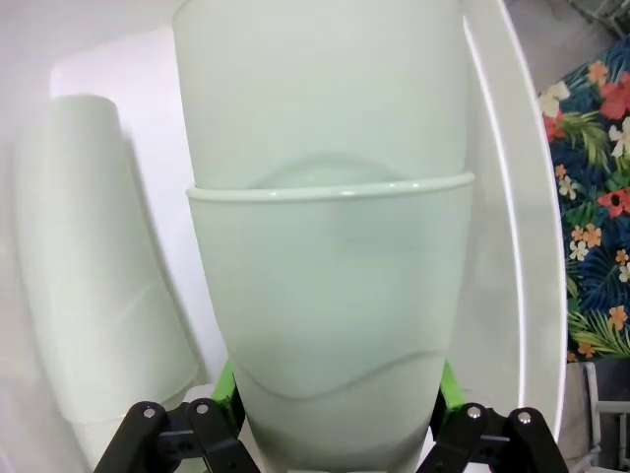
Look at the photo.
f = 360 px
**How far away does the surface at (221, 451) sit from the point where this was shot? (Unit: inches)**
3.0 in from the camera.

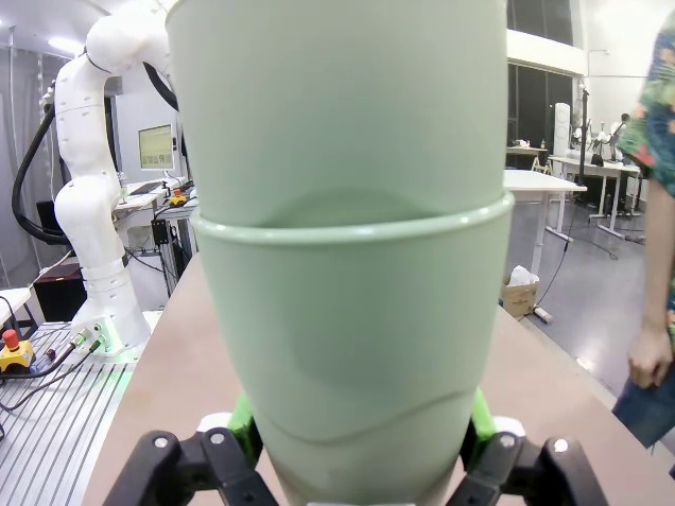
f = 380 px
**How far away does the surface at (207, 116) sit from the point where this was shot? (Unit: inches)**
2.2 in from the camera.

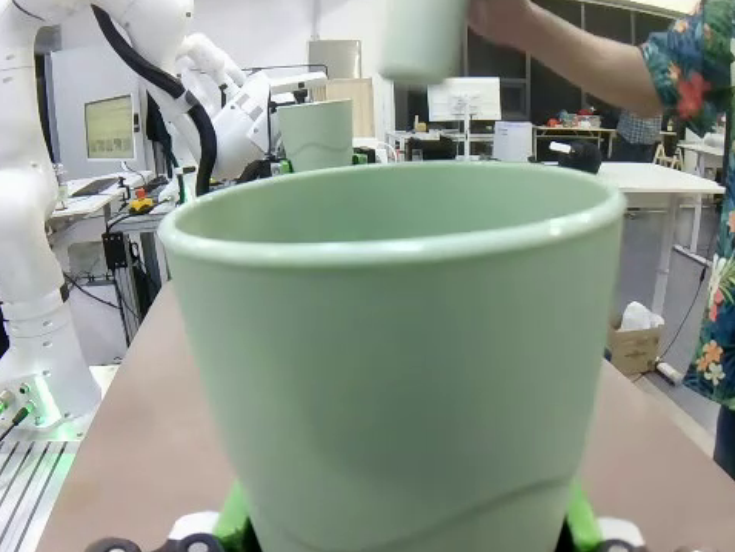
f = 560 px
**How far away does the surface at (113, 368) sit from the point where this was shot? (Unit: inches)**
36.4 in from the camera.

